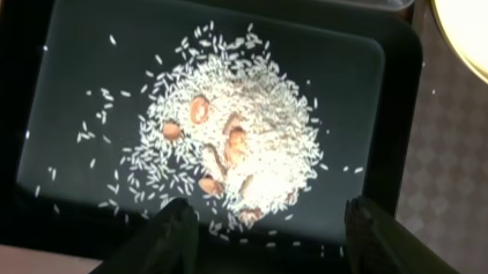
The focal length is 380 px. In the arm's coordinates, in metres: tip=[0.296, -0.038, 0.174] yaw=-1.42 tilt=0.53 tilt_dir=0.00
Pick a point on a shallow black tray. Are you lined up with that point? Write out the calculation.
Shallow black tray: at (7, 217)
Spot straight below the gripper: (243, 146)
Gap right in the picture ≈ -0.158 m
Gap up in the picture ≈ -0.047 m
Picture right, in the arm's axes = (cos(yaw), sin(yaw)) = (cos(-1.42), sin(-1.42)) = (0.150, -0.989)
Picture up, in the arm's axes = (-sin(yaw), cos(yaw)) = (0.989, 0.150)
Move = gap right × picture right + gap up × picture up = -0.158 × (0.150, -0.989) + (-0.047) × (0.989, 0.150) = (-0.070, 0.149) m
Target = tip + move = (0.296, -0.038) + (-0.070, 0.149) = (0.226, 0.111) m
Distance to move = √((-0.070)² + 0.149²) = 0.165 m
Lined up (within 0.02 m)? 0.165 ≥ 0.02, so no
